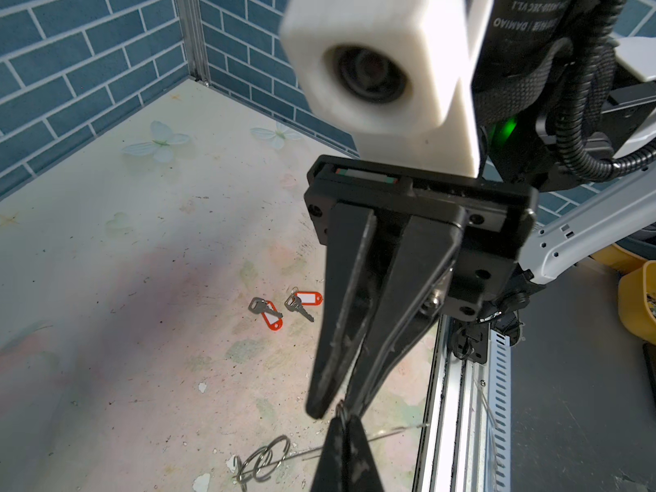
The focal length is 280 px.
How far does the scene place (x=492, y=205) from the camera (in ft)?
0.343

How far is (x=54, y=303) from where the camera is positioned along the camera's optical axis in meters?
0.386

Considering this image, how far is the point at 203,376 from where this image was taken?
0.368 m

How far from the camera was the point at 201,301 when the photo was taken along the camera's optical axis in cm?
42.3

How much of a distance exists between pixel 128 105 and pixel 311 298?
549mm

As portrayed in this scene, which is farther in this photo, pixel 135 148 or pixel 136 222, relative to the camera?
pixel 135 148

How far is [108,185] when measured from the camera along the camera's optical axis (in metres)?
0.503

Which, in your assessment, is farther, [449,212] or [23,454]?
[23,454]

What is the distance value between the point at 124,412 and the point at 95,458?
0.150 feet

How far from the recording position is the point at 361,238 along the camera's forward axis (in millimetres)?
108

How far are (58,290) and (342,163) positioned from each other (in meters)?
0.468

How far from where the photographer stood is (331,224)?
0.384 ft

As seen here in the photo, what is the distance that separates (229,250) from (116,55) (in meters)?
0.414

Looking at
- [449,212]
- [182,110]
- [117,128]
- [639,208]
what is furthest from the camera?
[182,110]

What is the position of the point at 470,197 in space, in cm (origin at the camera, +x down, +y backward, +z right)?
(-1.7, -10.8, 5.7)

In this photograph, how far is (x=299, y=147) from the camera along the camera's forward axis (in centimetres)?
66.0

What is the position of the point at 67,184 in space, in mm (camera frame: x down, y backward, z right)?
(-93, -490, -427)
